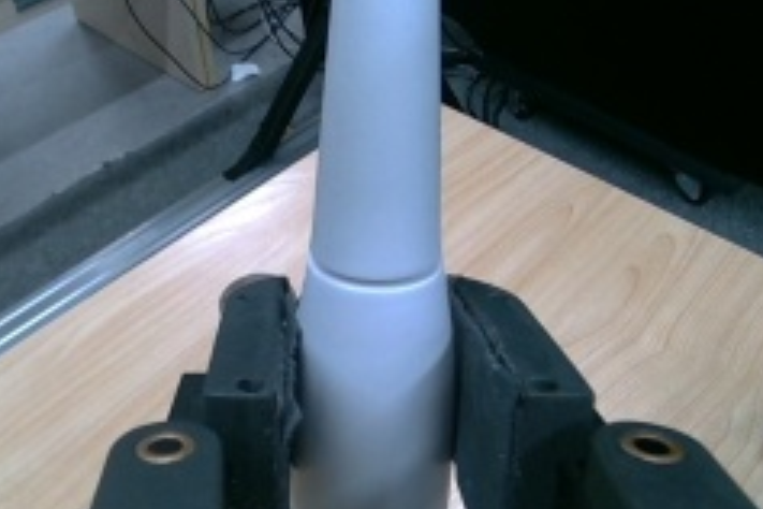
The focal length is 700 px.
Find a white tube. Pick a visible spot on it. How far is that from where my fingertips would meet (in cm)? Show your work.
Where the fingertips would meet: pixel (356, 343), depth ≈ 11.4 cm
White tube: pixel (368, 481), depth ≈ 9.4 cm
Ahead = object depth − fingertip depth = 9.4 − 11.4 = -2.0 cm
Right of the fingertips ≈ 0.0 cm
Down from the fingertips ≈ 1.7 cm
Straight-line distance = √(ahead² + right² + down²) = √((-2.0)² + 0.0² + 1.7²) = 2.6 cm
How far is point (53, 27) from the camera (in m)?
1.974
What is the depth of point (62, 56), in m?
1.864
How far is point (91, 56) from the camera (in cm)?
185.4
